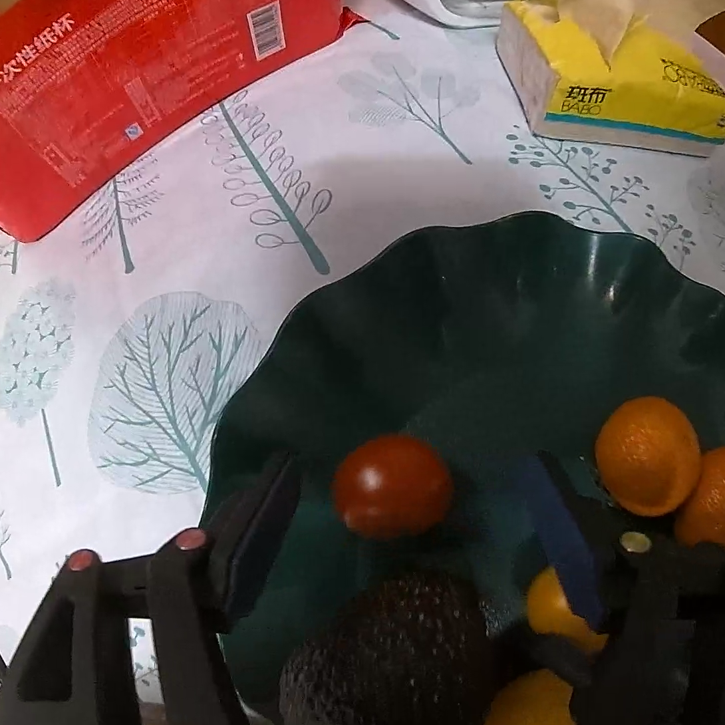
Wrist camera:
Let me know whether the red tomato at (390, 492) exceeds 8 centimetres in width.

no

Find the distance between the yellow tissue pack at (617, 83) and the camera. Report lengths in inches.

Approximately 6.0 inches.

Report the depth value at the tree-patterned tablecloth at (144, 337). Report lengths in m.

Approximately 0.160 metres.

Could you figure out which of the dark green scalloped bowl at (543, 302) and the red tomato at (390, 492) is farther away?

The dark green scalloped bowl is the more distant one.

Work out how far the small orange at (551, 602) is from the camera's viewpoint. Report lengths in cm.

Looks like 9.8 centimetres.

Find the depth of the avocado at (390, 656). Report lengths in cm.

The depth is 7.8 centimetres.

